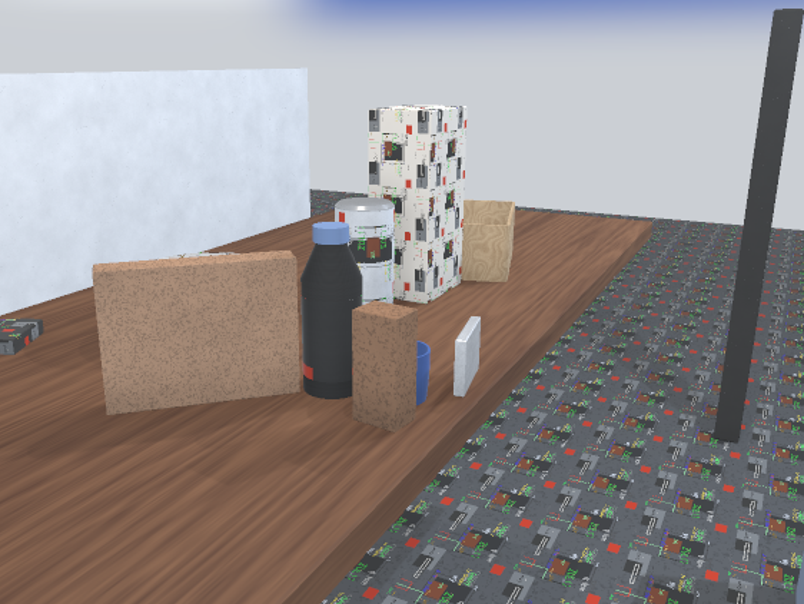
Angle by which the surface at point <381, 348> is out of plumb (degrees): 0°
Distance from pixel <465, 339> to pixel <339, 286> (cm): 11.3cm
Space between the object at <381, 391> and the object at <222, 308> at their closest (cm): 6.8cm
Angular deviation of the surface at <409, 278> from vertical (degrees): 0°
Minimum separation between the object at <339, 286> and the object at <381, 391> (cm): 2.8cm
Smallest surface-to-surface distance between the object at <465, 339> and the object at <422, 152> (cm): 19.6cm
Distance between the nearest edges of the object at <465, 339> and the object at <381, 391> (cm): 5.7cm
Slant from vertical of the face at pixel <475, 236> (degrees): 0°
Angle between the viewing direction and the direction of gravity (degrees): 73°
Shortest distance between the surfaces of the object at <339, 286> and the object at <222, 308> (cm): 0.4cm
